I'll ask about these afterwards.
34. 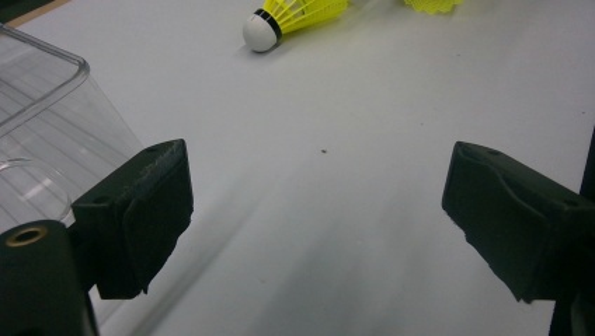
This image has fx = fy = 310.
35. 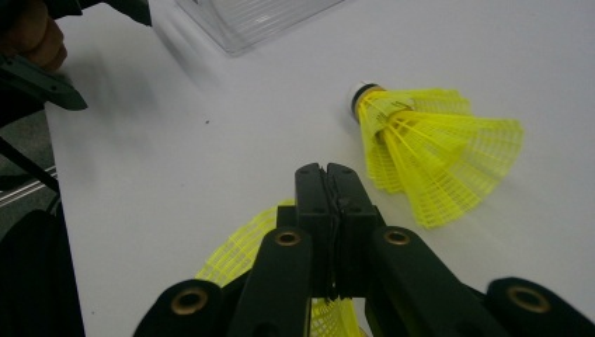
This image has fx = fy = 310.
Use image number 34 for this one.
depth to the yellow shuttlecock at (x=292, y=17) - 233 mm
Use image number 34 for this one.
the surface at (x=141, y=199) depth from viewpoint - 71 mm
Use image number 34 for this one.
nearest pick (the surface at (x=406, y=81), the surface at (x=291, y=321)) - the surface at (x=291, y=321)
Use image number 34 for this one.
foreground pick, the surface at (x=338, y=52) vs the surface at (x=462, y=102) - the surface at (x=462, y=102)
